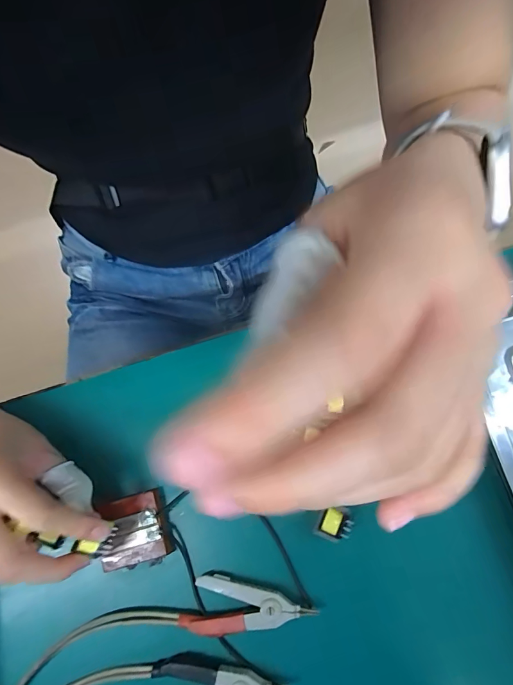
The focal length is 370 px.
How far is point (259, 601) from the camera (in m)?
0.26
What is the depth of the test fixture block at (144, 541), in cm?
27.7
